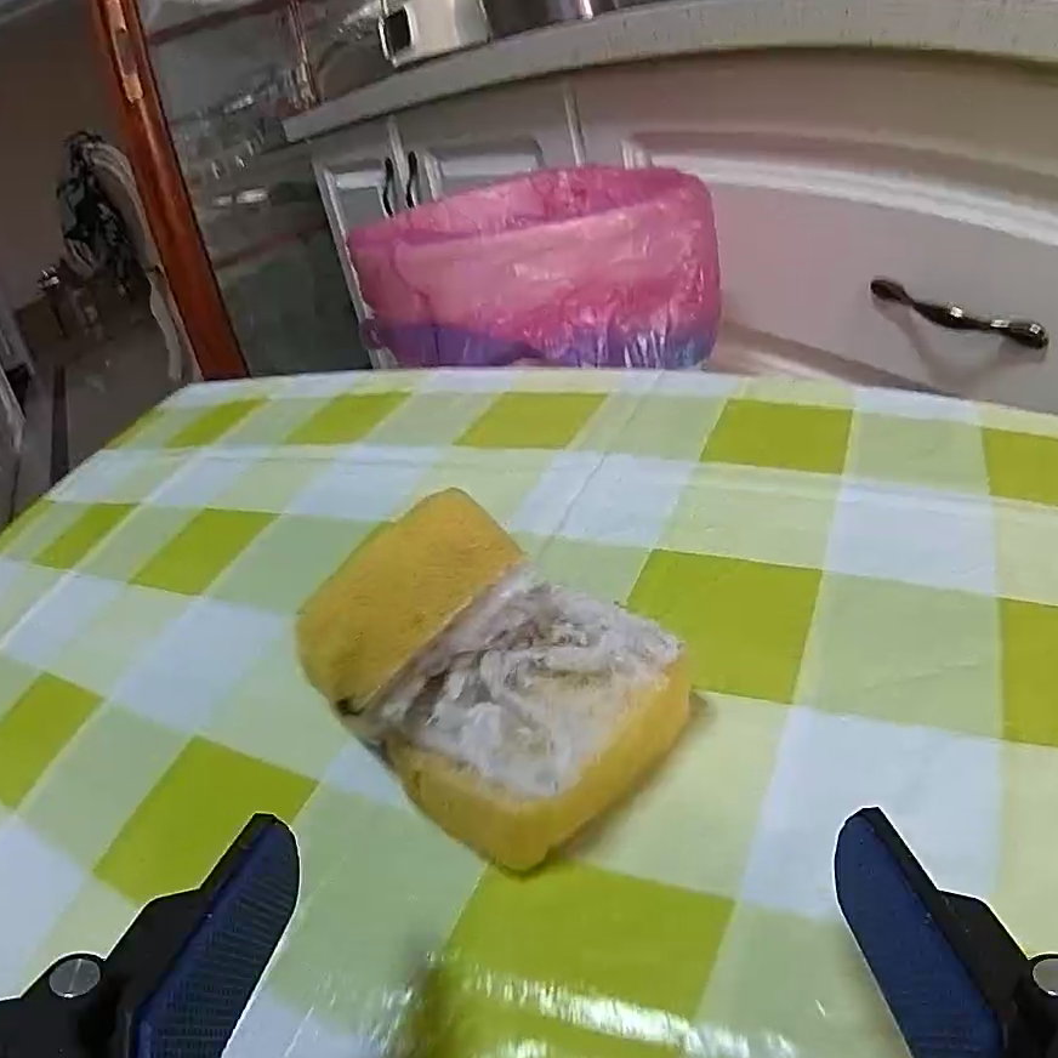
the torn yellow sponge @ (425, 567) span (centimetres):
5.3
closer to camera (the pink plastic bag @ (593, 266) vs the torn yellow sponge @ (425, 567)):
torn yellow sponge
